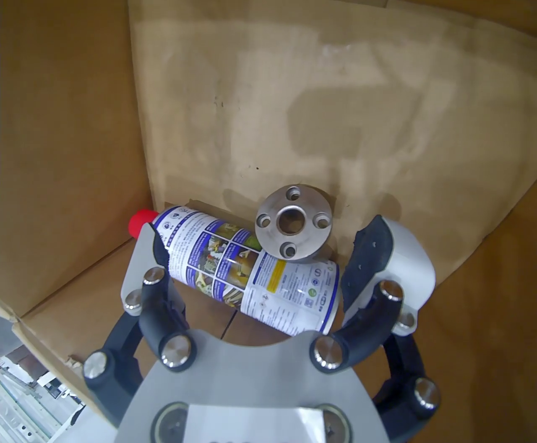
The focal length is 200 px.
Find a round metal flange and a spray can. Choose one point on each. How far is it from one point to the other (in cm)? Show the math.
Round metal flange: at (293, 220), depth ≈ 14.7 cm
Spray can: at (217, 257), depth ≈ 14.8 cm
Offset across the image ≈ 6.2 cm
Depth offset = 14.8 - 14.7 = 0.1 cm
Straight-line distance = sqrt(offset across the image^2 + depth offset^2) = sqrt(6.2^2 + 0.1^2) = 6.2 cm
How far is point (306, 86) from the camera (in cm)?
12.0
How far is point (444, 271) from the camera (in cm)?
13.9
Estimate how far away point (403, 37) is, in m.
0.091
